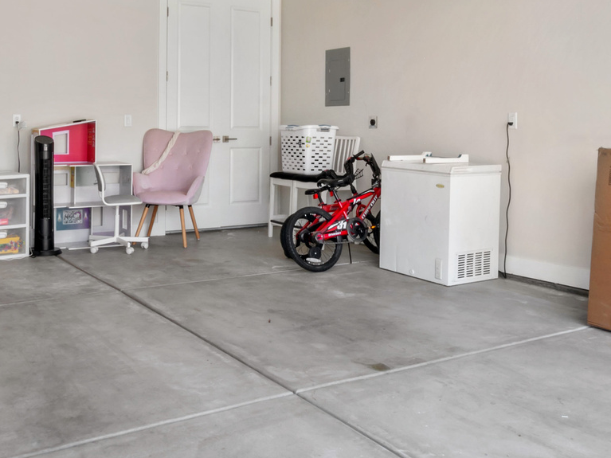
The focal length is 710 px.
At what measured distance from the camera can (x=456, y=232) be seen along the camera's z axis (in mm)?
4888

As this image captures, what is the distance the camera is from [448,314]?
4207mm

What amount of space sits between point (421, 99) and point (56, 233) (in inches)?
131

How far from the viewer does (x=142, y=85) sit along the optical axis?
6565 mm

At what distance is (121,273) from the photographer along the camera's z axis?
203 inches

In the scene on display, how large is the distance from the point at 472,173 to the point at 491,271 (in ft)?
2.59

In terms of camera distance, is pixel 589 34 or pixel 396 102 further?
pixel 396 102

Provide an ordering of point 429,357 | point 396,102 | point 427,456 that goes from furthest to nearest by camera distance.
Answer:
point 396,102
point 429,357
point 427,456

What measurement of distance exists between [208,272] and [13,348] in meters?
1.97

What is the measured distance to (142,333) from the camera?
373cm

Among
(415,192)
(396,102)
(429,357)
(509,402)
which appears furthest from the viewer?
(396,102)

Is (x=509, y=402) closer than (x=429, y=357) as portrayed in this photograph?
Yes

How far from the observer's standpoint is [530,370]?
3280mm

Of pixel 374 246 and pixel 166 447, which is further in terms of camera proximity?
pixel 374 246

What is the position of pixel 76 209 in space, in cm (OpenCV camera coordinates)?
(-204, -19, 622)

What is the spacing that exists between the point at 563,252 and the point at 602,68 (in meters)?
1.23

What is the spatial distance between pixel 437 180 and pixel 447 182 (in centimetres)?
9

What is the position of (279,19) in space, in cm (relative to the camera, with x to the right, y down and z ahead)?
(-29, -224, 737)

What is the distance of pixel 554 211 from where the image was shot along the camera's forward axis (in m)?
4.89

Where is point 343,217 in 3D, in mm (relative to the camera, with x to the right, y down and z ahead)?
(279, -106, 5389)

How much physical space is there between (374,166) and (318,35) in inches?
75.8

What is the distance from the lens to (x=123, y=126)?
6522mm

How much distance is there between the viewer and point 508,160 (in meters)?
5.18
